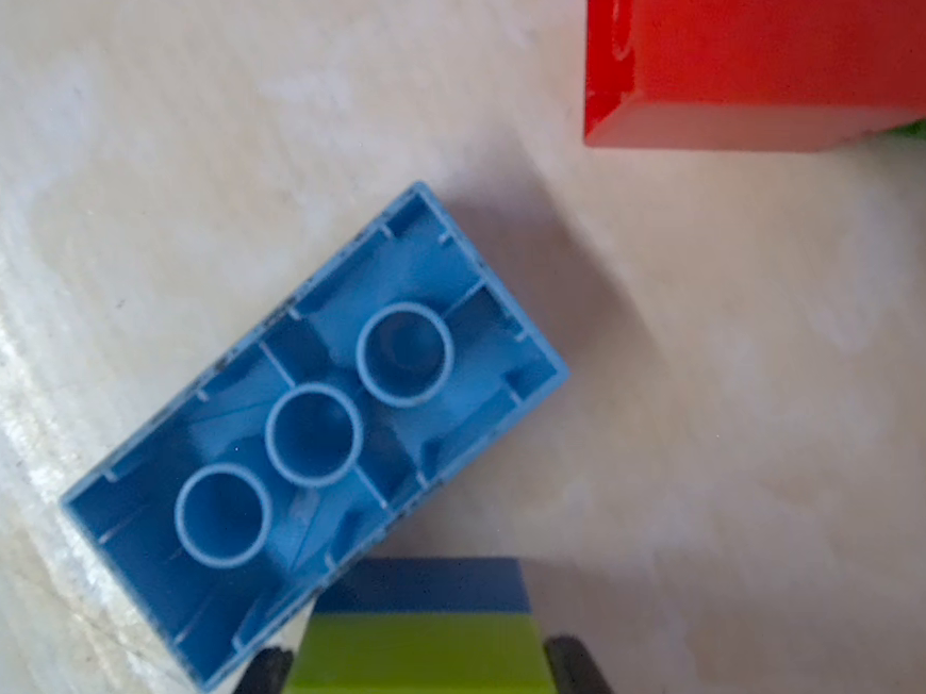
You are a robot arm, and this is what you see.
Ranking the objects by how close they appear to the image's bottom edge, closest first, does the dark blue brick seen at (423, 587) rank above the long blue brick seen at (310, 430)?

yes

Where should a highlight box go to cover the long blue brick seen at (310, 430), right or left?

left

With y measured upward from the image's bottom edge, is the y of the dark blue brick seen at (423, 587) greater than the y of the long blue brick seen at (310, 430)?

no

